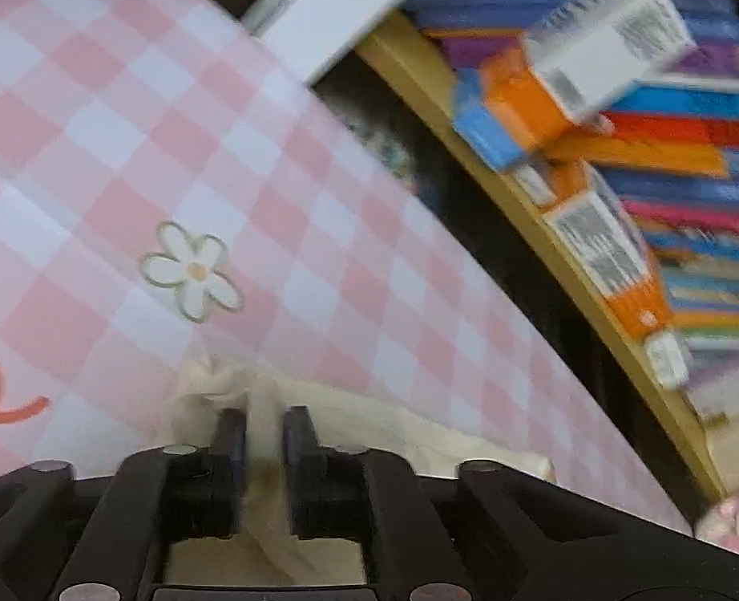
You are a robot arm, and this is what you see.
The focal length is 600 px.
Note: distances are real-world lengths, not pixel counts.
**Question:** need distance point <692, 262> to point <389, 149>
Roughly is fine. Answer in a sentence.
**Answer:** distance from point <692, 262> to point <389, 149> is roughly 10 inches

**Question:** Let me know the depth of point <53, 127>. Roughly is fine. Answer in a sentence.
**Answer:** From where the picture was taken, point <53, 127> is about 7 inches away.

**Question:** I'd like to know the distance between point <53, 127> and point <654, 165>. Roughly is fine. Answer in a sentence.
**Answer:** Taking depth into account, point <53, 127> and point <654, 165> are 14 inches apart.

**Question:** What distance is point <315, 115> from the camera at? Roughly is fine. Answer in a sentence.
**Answer:** Point <315, 115> lies at roughly 12 inches from the camera.

**Question:** Distance of point <627, 197> from the lens? Roughly is fine. Answer in a sentence.
**Answer:** Point <627, 197> is at a depth of 16 inches.

**Question:** For this image, determine the depth of point <692, 262>. Roughly is fine. Answer in a sentence.
**Answer:** Seen from the camera, point <692, 262> lies at a depth of 17 inches.

**Question:** dist point <296, 33> to point <627, 197>? Roughly is fine. Answer in a sentence.
**Answer:** Measured in 3D, the distance from point <296, 33> to point <627, 197> is 10 inches.

